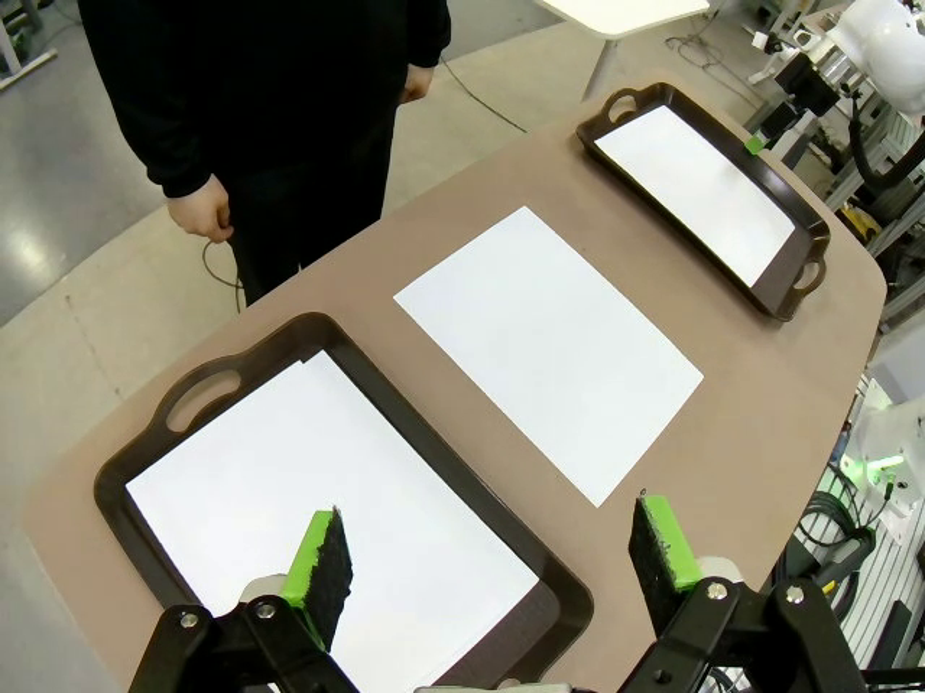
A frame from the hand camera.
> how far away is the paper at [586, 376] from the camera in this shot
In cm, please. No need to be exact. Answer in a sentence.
The camera sees the paper at [586, 376] at a depth of 54 cm.
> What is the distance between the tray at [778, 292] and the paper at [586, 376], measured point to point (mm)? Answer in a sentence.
The actual distance between the tray at [778, 292] and the paper at [586, 376] is close to 348 mm.
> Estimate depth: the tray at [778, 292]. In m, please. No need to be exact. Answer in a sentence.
Relative to the camera, the tray at [778, 292] sits at a depth of 0.64 m.
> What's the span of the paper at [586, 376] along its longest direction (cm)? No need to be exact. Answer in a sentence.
A ruler laid along the paper at [586, 376] would read about 30 cm.
